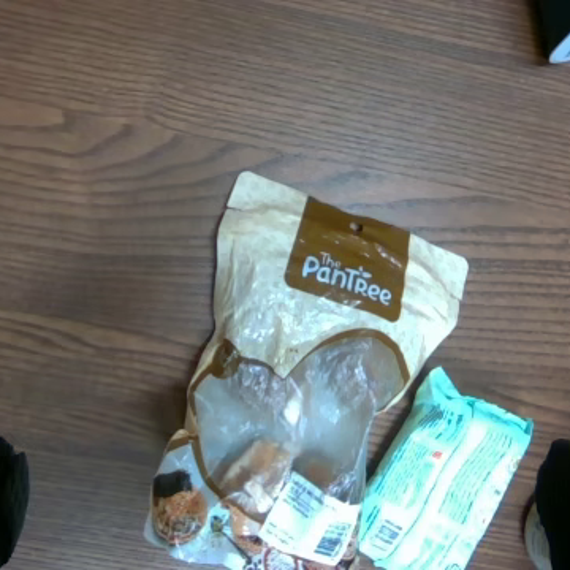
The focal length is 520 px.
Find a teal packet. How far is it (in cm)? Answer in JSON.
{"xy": [448, 466], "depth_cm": 30.2}
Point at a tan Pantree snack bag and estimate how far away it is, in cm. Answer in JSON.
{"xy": [339, 290], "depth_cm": 28.5}
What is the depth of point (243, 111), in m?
0.313
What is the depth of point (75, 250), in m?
0.305
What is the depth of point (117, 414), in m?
0.309
